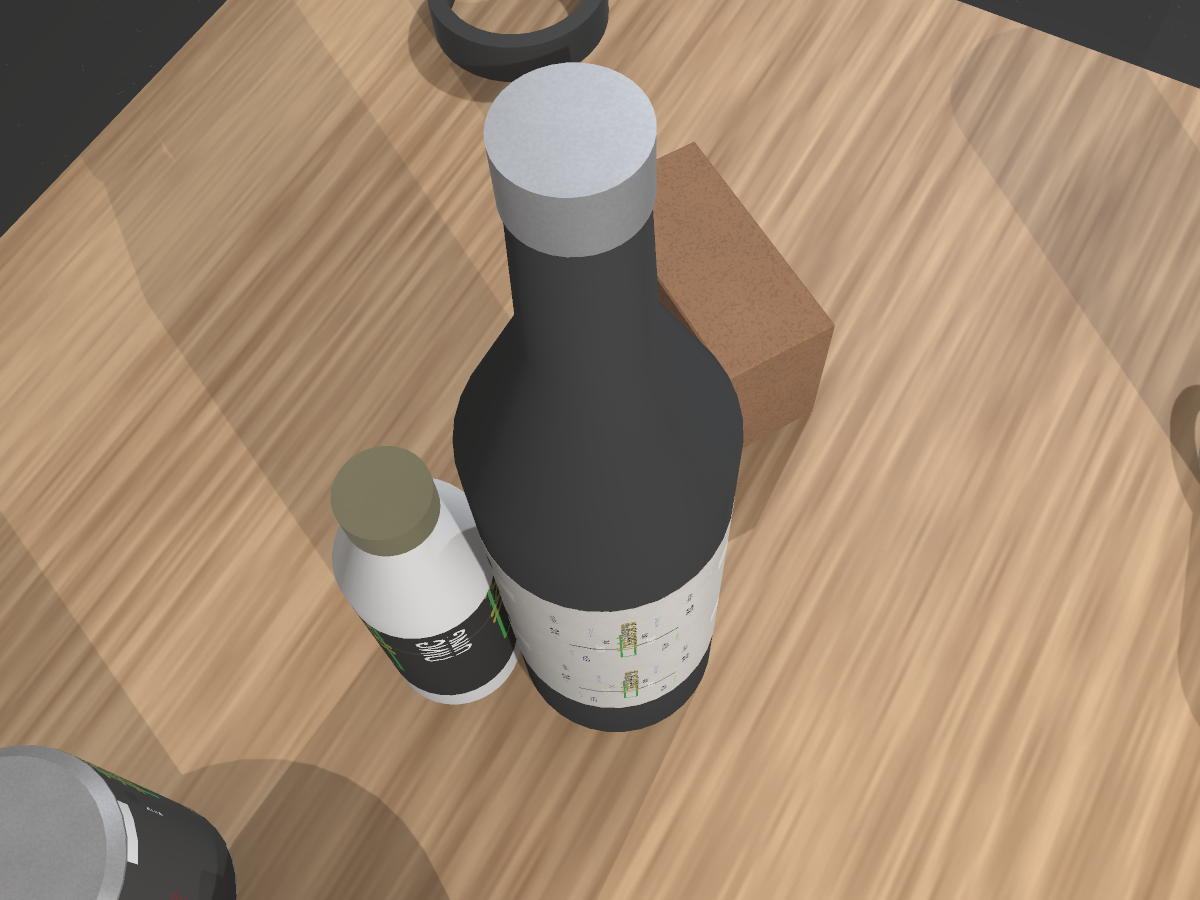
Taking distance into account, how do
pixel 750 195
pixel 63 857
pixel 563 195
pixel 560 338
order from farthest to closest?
1. pixel 750 195
2. pixel 63 857
3. pixel 560 338
4. pixel 563 195

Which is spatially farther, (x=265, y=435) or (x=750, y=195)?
(x=750, y=195)

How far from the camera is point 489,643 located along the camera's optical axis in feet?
1.380

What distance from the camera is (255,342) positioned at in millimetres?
541

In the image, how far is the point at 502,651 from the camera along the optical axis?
1.446 ft

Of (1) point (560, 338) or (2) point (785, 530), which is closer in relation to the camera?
(1) point (560, 338)

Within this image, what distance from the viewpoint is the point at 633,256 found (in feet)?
0.721

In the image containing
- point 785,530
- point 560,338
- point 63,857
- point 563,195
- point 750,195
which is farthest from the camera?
point 750,195

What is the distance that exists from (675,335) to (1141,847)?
298 mm

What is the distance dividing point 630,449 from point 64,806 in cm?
20.9

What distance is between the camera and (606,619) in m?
0.327

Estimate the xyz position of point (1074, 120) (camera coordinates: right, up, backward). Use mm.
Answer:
(234, 163, -579)

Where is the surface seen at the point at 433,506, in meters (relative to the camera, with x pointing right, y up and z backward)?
(-0.049, -0.016, -0.342)

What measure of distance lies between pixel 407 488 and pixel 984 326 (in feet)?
1.001

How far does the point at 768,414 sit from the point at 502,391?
0.784ft

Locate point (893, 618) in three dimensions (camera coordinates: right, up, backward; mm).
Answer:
(118, -68, -472)

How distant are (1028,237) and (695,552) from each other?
1.067 ft

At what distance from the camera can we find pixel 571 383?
0.252 meters

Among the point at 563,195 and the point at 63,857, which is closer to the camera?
the point at 563,195

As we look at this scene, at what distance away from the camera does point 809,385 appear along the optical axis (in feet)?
1.596

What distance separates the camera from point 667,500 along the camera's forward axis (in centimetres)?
28.1

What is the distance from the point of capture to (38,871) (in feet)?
1.102

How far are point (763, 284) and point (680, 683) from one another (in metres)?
0.157
